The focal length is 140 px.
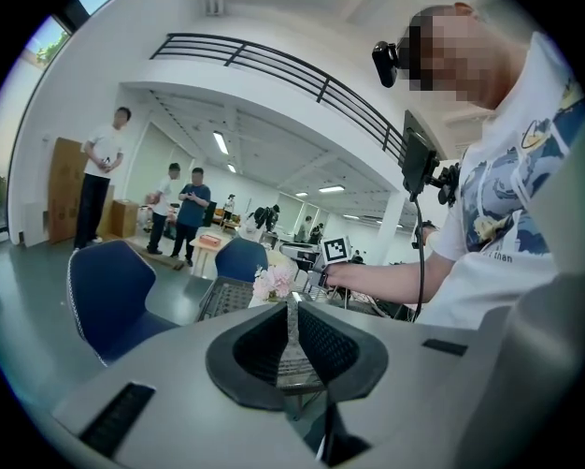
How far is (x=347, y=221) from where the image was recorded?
556.9 cm

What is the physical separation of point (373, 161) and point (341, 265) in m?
2.46

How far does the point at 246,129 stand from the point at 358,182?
9.731 ft

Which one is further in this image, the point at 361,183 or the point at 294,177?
the point at 294,177

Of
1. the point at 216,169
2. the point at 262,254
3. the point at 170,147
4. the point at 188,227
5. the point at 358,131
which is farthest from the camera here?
the point at 216,169

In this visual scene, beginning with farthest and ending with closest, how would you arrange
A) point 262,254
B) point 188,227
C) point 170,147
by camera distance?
point 170,147, point 188,227, point 262,254

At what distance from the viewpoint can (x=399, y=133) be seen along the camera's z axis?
2.26 meters

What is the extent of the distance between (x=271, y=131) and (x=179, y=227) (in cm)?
251.5

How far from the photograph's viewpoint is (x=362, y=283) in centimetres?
33.9

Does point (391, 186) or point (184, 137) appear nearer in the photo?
point (391, 186)

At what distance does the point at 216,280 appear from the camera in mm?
735

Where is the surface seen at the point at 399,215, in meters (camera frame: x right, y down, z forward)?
(2.097, -0.367, 2.381)

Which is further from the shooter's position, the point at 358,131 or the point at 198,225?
the point at 198,225

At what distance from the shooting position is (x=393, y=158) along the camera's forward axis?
240.3cm

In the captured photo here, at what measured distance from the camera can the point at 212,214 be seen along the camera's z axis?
16.830 ft

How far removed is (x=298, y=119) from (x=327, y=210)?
13.658ft

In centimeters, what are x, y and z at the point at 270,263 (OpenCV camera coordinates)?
(-30.4, 40.2, 191.7)

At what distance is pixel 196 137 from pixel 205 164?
1888mm

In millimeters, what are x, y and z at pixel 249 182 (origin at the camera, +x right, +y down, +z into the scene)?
(-1850, -2238, 5678)

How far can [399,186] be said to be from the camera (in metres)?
2.33

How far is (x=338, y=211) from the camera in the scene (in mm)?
5418

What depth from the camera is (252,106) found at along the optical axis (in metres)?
1.44

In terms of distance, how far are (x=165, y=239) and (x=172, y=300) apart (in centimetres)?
251.2
